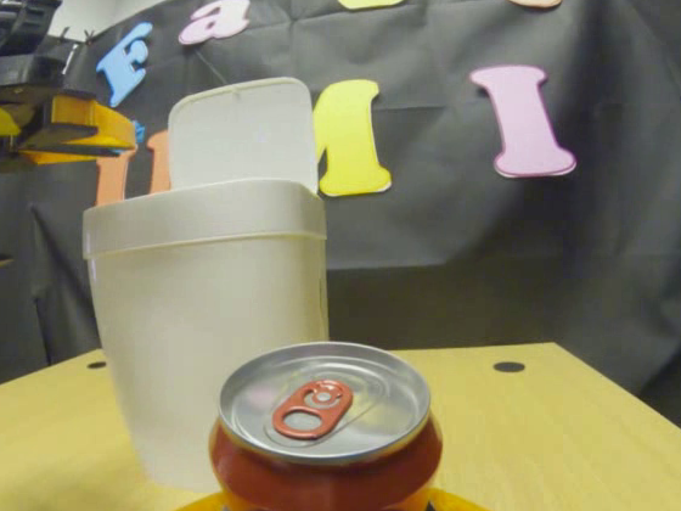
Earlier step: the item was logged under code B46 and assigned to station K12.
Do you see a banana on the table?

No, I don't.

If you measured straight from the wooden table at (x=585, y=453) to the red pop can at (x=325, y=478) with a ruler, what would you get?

~37.9 centimetres.

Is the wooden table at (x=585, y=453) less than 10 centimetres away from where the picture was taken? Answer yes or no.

No.

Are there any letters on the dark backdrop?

Yes, there are.

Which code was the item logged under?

B46

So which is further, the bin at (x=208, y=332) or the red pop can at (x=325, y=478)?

The bin.

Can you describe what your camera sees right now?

A red can with a silver top is close to me, and behind it a whitish bin with its lid raised stands on a light wooden table. The background is a dark sheet decorated with colourful cut-out letters. Part of some black and yellow equipment shows at the upper left.

